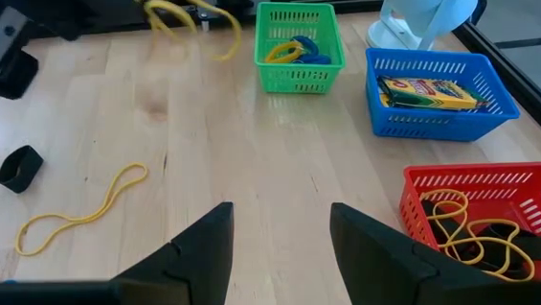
[request] Report the distance the blue basket at (463, 68) lies ahead of the fingertips along the gripper's heading. A rough figure will do.
[reply] 33 centimetres.
[request] How much should the hand move up or down, in its own frame, to line up with the blue basket at (463, 68)? A rough figure will do.
[reply] Roughly 3 centimetres up.
[request] For the blue basket at (463, 68), what's the left/right correction for the gripper? A rough figure will do.
[reply] Close to 26 centimetres to the right.
[request] Is the gap between the fingertips and the green basket at (287, 20) smaller than 73 centimetres?
[reply] Yes.
[request] How far forward until the jaws are level with the red basket at (514, 190)? A rough figure will do.
[reply] That'd be 19 centimetres.
